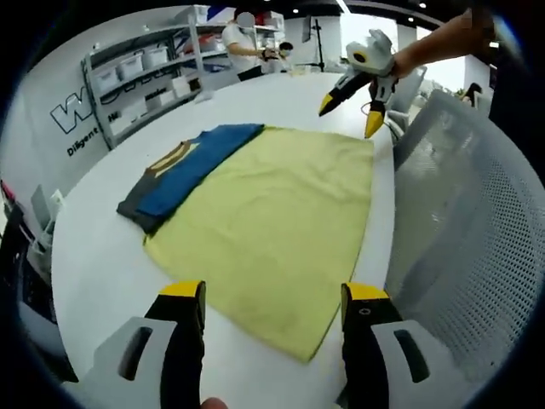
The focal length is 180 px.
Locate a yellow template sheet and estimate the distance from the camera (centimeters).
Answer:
[281, 221], 20.5 centimeters

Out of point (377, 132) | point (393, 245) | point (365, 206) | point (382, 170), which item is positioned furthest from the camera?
point (377, 132)

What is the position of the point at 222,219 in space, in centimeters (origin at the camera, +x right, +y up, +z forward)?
(-6.6, -1.9, 21.7)

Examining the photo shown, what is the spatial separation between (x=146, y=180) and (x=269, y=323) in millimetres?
360

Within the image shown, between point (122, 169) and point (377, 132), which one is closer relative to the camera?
point (377, 132)

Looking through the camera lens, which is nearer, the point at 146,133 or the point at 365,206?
the point at 365,206

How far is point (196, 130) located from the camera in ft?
1.569

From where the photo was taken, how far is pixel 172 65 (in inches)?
64.54

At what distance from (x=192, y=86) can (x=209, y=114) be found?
8.299 feet

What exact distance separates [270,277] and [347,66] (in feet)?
12.783

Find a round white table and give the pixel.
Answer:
(102, 247)

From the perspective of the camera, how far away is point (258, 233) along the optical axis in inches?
7.73

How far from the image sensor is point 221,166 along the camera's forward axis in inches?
11.90

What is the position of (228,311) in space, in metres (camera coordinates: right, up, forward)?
(-0.043, -0.097, 0.139)

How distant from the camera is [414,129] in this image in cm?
25.2

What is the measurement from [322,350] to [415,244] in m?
0.144

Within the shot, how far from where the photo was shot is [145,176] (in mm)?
325

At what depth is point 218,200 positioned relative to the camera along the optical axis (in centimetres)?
24.2

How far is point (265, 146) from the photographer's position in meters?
0.334

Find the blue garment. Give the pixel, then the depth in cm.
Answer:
(192, 166), 31.2 cm
